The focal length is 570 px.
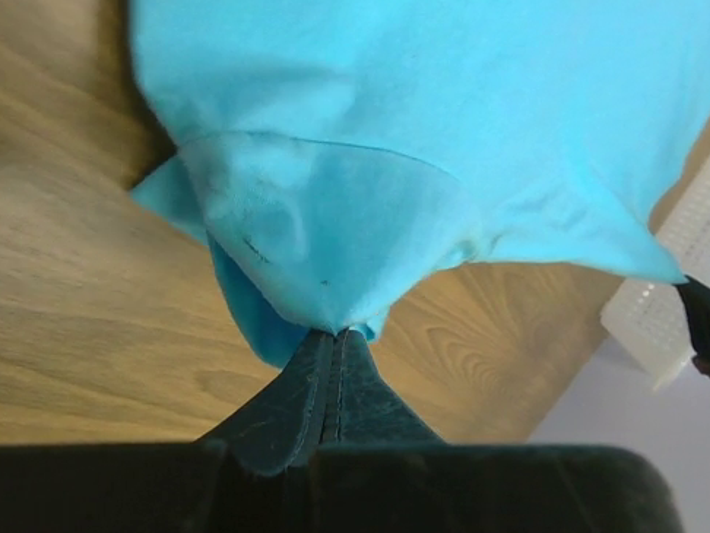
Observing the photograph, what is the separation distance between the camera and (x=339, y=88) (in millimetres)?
187

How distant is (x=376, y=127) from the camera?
20.7 cm

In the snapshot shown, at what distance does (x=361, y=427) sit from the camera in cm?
8.2

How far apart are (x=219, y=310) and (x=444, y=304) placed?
0.595ft

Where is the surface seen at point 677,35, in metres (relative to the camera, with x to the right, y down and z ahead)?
(0.219, -0.157, 0.387)

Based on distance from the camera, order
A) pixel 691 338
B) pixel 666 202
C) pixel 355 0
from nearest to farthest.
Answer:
pixel 355 0 < pixel 691 338 < pixel 666 202

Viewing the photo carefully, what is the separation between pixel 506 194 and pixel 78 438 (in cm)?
22.9

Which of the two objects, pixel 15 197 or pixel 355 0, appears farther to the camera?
pixel 355 0

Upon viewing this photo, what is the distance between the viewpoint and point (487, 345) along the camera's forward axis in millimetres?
465

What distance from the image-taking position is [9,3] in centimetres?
12.0

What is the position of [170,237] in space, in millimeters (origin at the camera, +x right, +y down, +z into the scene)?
(-58, -9, 181)

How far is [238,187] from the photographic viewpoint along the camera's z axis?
0.158 m

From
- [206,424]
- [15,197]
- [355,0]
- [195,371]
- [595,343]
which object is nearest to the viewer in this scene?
[15,197]

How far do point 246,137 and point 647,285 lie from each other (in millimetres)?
649

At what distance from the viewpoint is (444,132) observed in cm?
23.9

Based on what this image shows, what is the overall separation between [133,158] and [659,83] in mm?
391

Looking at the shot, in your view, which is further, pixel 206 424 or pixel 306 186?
pixel 206 424

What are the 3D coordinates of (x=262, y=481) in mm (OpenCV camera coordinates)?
(-7, 16, 41)

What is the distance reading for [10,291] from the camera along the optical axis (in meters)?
0.152

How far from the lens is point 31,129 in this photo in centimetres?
13.5

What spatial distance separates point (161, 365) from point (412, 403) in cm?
24.2

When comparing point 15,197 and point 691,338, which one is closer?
point 15,197

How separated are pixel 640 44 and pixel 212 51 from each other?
0.303m
